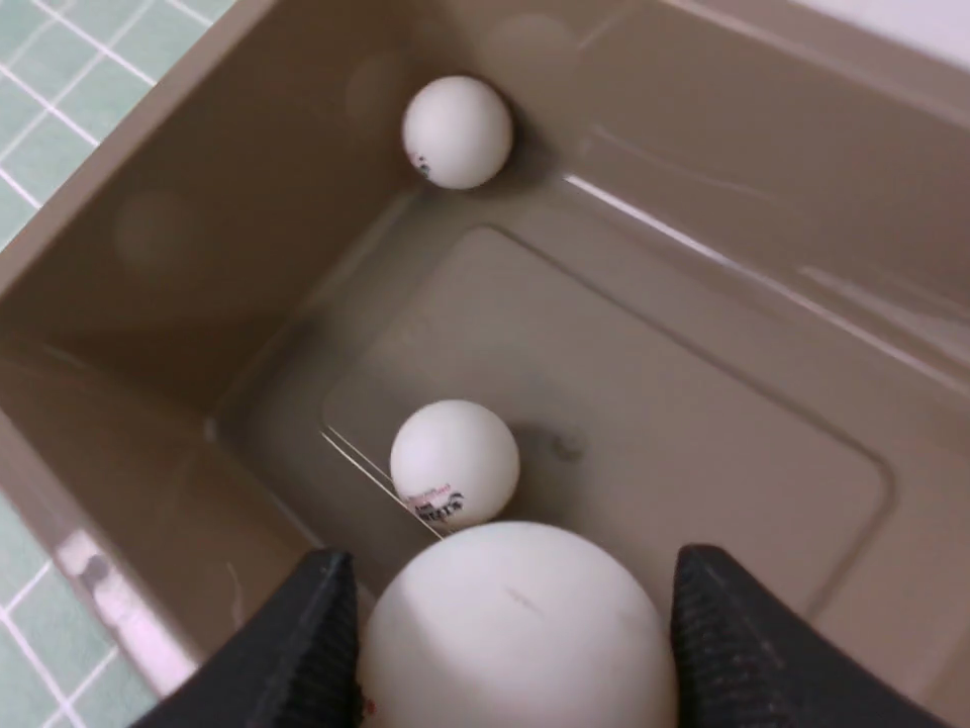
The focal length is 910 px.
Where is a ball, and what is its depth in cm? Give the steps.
Position in the image: (457, 127)
Opposite edges: (418, 92), (498, 171)
Size in pixels = sqrt((498 - 418)**2 + (171 - 92)**2) = 112 px
Actual size ~ 3.9 cm
Distance = focal length * actual size / size in pixels = 910 * 3.9 / 112 = 31.7 cm
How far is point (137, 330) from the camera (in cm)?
30.5
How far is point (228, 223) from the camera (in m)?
0.314
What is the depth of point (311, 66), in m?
0.312
